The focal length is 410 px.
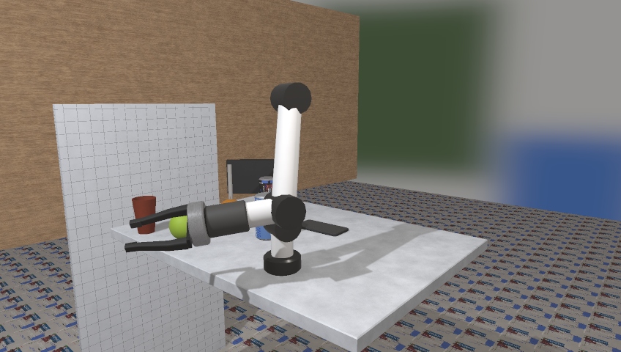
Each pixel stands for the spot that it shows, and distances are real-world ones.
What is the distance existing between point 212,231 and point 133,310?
114.6 cm

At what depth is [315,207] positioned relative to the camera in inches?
57.22

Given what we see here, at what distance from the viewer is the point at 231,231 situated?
29.90 inches

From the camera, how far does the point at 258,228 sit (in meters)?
1.107

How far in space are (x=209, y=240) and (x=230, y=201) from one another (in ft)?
1.670

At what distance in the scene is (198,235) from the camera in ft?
2.404

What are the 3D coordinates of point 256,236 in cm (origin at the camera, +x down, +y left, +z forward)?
(16.6, 14.8, 112.0)

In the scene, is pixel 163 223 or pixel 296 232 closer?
pixel 296 232

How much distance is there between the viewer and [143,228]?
115.9 cm

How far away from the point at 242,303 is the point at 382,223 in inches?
60.20

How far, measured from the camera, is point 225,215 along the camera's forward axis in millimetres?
750

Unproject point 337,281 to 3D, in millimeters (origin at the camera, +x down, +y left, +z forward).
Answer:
(221, -57, 852)

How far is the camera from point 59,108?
137.3 cm

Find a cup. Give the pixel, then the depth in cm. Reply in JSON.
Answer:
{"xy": [143, 210], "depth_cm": 114.6}

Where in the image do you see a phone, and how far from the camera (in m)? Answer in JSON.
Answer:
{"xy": [324, 227], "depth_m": 1.195}

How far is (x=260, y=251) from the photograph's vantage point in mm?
1025

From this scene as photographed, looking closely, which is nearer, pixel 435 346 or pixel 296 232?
pixel 296 232

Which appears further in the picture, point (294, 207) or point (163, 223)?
point (163, 223)

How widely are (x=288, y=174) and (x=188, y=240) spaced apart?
22.0 cm
